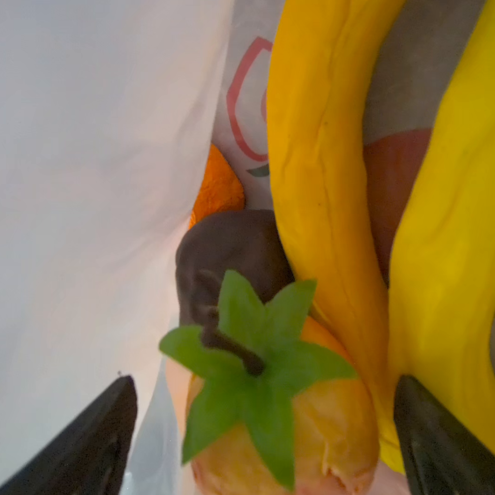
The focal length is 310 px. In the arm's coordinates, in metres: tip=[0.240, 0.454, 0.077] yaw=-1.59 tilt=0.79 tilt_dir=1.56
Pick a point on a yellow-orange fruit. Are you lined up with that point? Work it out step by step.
Yellow-orange fruit: pixel (326, 434)
Going straight down, the gripper lands at: (261, 395)
Error right in the picture ≈ 0.020 m
Error up in the picture ≈ 0.001 m
Picture right, in the arm's axes = (cos(yaw), sin(yaw)) = (cos(-1.59), sin(-1.59)) = (-0.019, -1.000)
Picture up, in the arm's axes = (-sin(yaw), cos(yaw)) = (1.000, -0.019)
Move = error right * picture right + error up * picture up = 0.020 * (-0.019, -1.000) + 0.001 * (1.000, -0.019) = (0.001, -0.020) m
New position = tip + move = (0.240, 0.454) + (0.001, -0.020) = (0.241, 0.434) m
Distance to move = sqrt(0.001^2 + (-0.020)^2) = 0.02002 m
Lined up (within 0.02 m)? 0.02002 >= 0.02, so no
